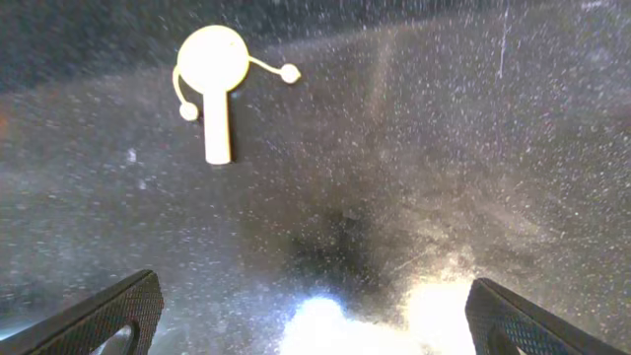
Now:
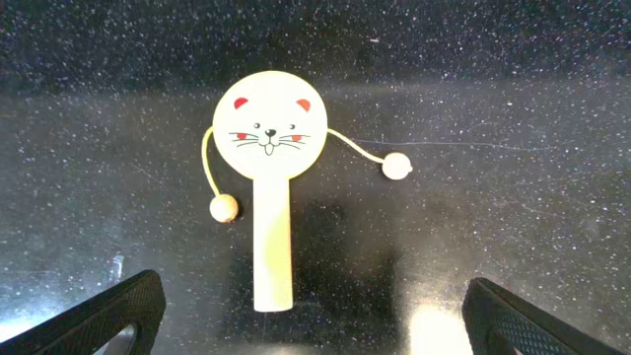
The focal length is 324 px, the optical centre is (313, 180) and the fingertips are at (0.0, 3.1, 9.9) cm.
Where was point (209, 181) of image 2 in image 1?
[178, 95]
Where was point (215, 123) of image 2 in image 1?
[178, 63]
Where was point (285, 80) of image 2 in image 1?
[219, 31]
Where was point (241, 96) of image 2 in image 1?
[192, 43]
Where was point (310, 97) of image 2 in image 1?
[234, 39]
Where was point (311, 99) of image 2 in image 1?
[235, 41]
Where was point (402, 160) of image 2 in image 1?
[292, 70]
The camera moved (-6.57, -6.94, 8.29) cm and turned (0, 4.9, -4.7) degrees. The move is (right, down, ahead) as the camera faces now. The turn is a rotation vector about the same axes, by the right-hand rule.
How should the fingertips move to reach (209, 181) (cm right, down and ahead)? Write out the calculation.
Same point in image 1: (178, 95)
Lens distortion: small
Corrected for the turn = (178, 95) rotated by (0, -4.9, 4.7) degrees = (152, 79)
Parallax in y = 79 − 181 = -102 px
Pixels from centre = 79 − 180 = -101 px
Depth = (focal length × move down − pixels from centre × move ahead) / parallax = (324 × (-6.94) − (-101) × 8.29) / (-102) = (-2248.56 − (-837.29)) / (-102) = -1411.27 / (-102) = 13.8 cm
Right of the camera = (x − centre x) × depth / focal length = (209 − 313) × 13.8 / 324 = -4.4 cm
Down from the camera = (y − centre y) × depth / focal length = (181 − 180) × 13.8 / 324 = 0.0 cm
Offset = (right, down, depth) − fingertips = (-4.4, 0.0, 13.8) − (0.0, 3.1, 9.9) = (-4.4, -3.1, 3.9) cm
Between the fingers? no
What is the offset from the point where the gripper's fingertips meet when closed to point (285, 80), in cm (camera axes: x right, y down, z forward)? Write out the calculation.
Same point in image 1: (219, 31)
Lens distortion: small
Corrected for the turn = (219, 31) rotated by (0, -4.9, 4.7) degrees = (201, 18)
Parallax in x = 201 − 285 = -84 px
Pixels from centre = 201 − 313 = -112 px
Depth = (focal length × move right − pixels from centre × move ahead) / parallax = (324 × (-6.57) − (-112) × 8.29) / (-84) = (-2128.68 − (-928.48)) / (-84) = -1200.2 / (-84) = 14.3 cm
Right of the camera = (x − centre x) × depth / focal length = (285 − 313) × 14.3 / 324 = -1.2 cm
Down from the camera = (y − centre y) × depth / focal length = (80 − 180) × 14.3 / 324 = -4.4 cm
Offset = (right, down, depth) − fingertips = (-1.2, -4.4, 14.3) − (0.0, 3.1, 9.9) = (-1.2, -7.5, 4.4) cm
Between the fingers? no
